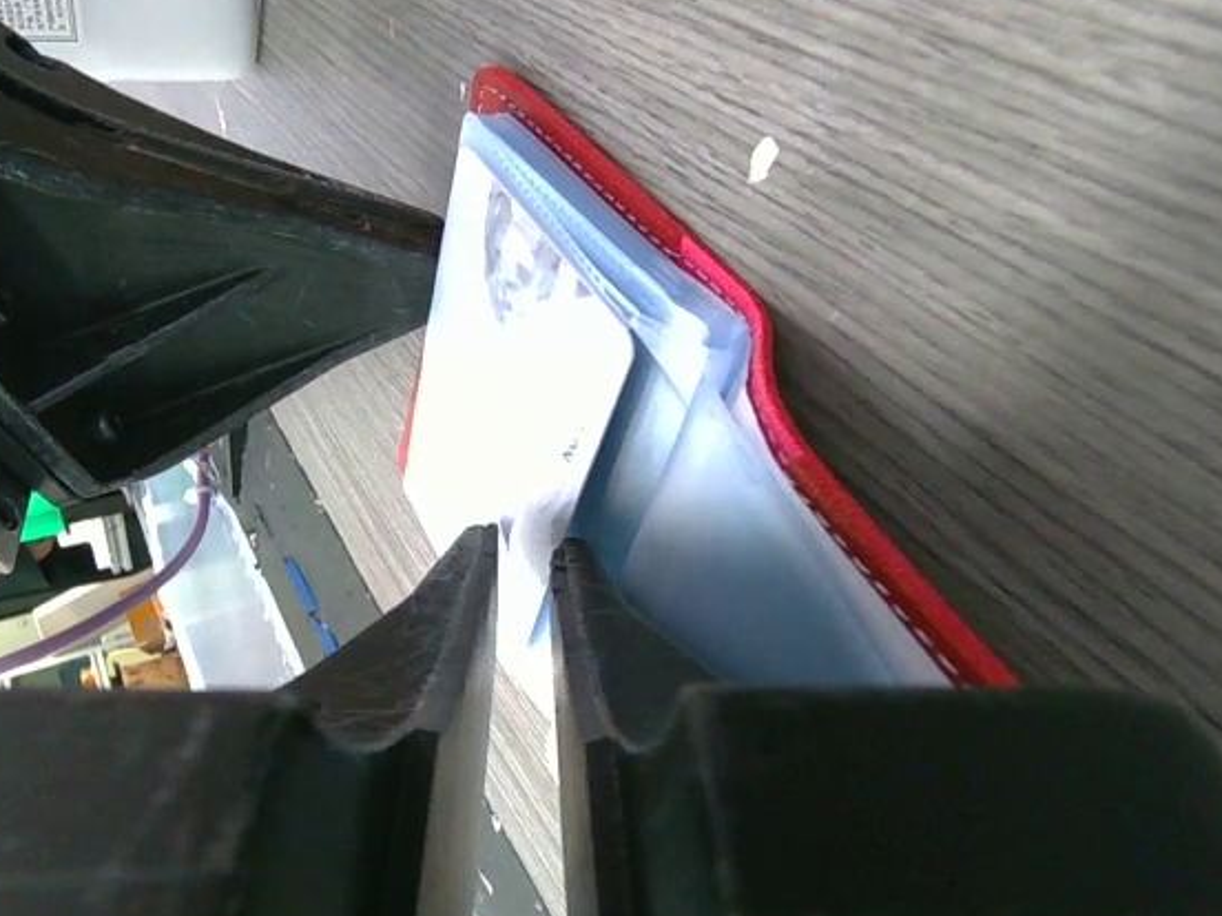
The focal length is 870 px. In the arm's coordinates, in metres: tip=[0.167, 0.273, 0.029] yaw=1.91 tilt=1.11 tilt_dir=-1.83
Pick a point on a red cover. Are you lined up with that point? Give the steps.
Red cover: pixel (496, 91)
Where the gripper would land if it went straight down: (598, 528)
Error right in the picture ≈ -0.029 m
Error up in the picture ≈ 0.074 m
Picture right, in the arm's axes = (cos(yaw), sin(yaw)) = (cos(1.91), sin(1.91)) = (-0.333, 0.943)
Picture up, in the arm's axes = (-sin(yaw), cos(yaw)) = (-0.943, -0.333)
Move = error right · picture right + error up · picture up = -0.029 · (-0.333, 0.943) + 0.074 · (-0.943, -0.333) = (-0.060, -0.052) m
Goal = tip + move = (0.167, 0.273) + (-0.060, -0.052) = (0.107, 0.221) m
Length of the move = √((-0.060)² + (-0.052)²) = 0.079 m
Lined up (within 0.02 m)? 0.079 ≥ 0.02, so no
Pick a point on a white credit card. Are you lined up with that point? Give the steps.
White credit card: pixel (525, 361)
Where the gripper would land if it went straight down: (598, 528)
Error right in the picture ≈ -0.006 m
Error up in the picture ≈ 0.031 m
Picture right, in the arm's axes = (cos(yaw), sin(yaw)) = (cos(1.91), sin(1.91)) = (-0.333, 0.943)
Picture up, in the arm's axes = (-sin(yaw), cos(yaw)) = (-0.943, -0.333)
Move = error right · picture right + error up · picture up = -0.006 · (-0.333, 0.943) + 0.031 · (-0.943, -0.333) = (-0.027, -0.016) m
Goal = tip + move = (0.167, 0.273) + (-0.027, -0.016) = (0.140, 0.257) m
Length of the move = √((-0.027)² + (-0.016)²) = 0.031 m
Lined up (within 0.02 m)? 0.031 ≥ 0.02, so no
